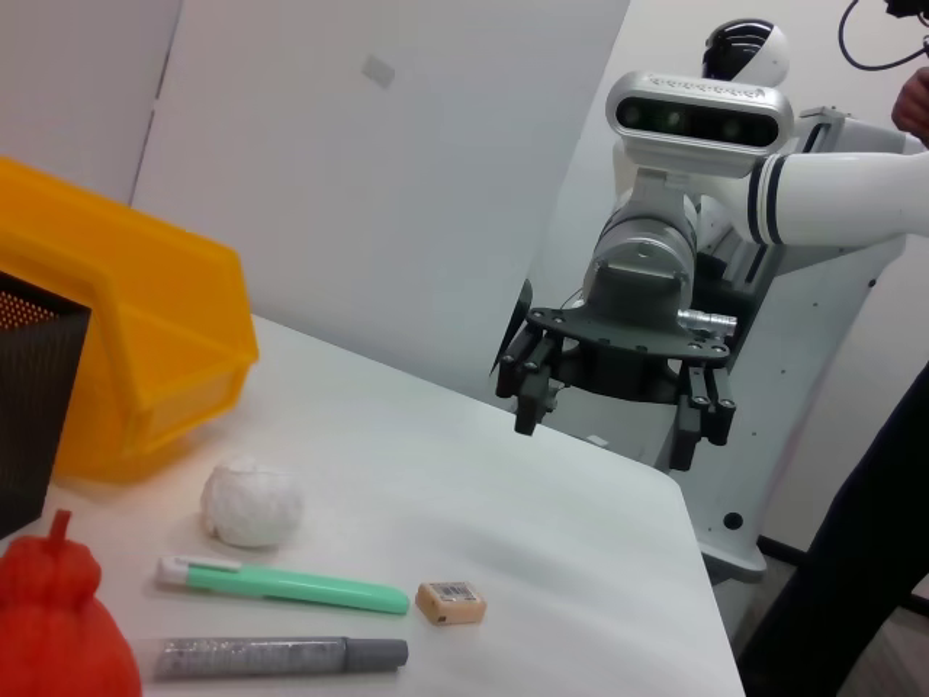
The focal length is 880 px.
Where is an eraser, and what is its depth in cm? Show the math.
Position in the image: (449, 600)
Endpoints: (415, 604), (485, 604)
Size in pixels = 485 − 415 = 70 px
True size ≈ 3.8 cm
Depth = focal length × true size / size in pixels = 880 × 3.8 / 70 = 47.8 cm
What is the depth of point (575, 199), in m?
2.351
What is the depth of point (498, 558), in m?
0.558
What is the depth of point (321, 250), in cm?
88.2
